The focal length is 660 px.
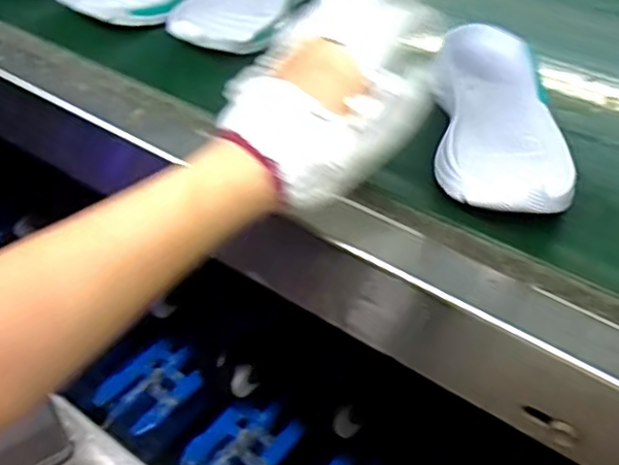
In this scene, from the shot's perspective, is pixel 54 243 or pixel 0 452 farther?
pixel 0 452

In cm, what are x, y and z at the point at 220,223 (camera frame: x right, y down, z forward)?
(-4.8, -0.5, 35.9)

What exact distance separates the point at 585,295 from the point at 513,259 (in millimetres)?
46

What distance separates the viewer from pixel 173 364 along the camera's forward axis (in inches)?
33.63

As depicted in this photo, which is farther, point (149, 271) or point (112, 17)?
point (112, 17)

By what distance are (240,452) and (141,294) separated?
18.47 inches

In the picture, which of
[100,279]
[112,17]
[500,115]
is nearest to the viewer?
[100,279]

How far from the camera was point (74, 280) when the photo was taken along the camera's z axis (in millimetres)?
321

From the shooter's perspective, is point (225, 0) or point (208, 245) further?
point (225, 0)

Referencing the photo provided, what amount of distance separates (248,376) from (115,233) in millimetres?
477

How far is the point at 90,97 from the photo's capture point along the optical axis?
1.683 ft

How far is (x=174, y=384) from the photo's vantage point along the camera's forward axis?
0.83 metres

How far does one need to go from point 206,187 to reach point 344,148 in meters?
0.08

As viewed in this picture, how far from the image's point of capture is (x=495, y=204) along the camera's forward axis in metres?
0.40

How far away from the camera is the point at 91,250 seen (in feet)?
1.08

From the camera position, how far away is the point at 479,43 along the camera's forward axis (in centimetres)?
52.4

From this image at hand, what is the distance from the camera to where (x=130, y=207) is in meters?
0.35

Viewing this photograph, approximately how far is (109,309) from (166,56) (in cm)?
34.6

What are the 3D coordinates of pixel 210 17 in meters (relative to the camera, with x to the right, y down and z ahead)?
(-0.087, -0.189, 0.582)

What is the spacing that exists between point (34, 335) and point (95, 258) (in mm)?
45

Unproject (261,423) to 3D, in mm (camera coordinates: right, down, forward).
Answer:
(-58, 226, 791)

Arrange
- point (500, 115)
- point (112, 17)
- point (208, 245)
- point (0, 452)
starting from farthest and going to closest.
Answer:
point (0, 452)
point (112, 17)
point (500, 115)
point (208, 245)

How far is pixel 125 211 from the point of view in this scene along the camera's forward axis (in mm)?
344
